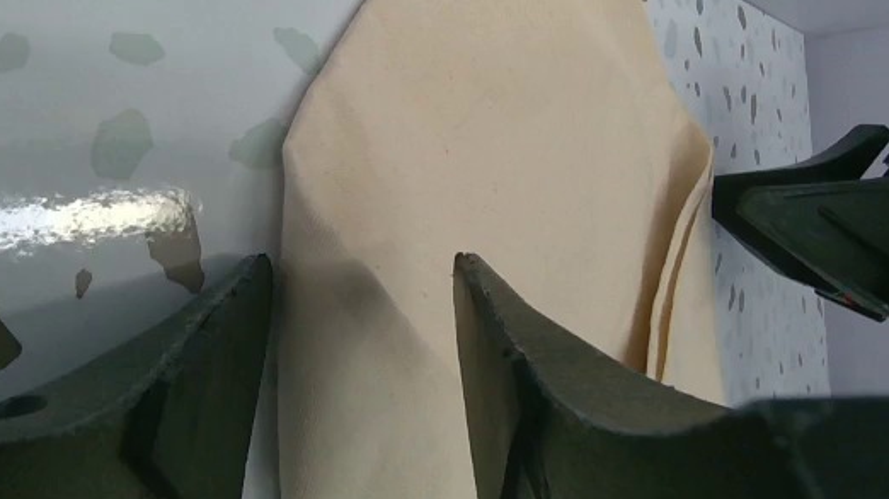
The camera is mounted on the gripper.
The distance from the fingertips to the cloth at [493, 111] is 9.3cm.
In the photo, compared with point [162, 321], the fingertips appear higher.
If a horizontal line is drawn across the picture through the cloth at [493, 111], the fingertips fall below it.
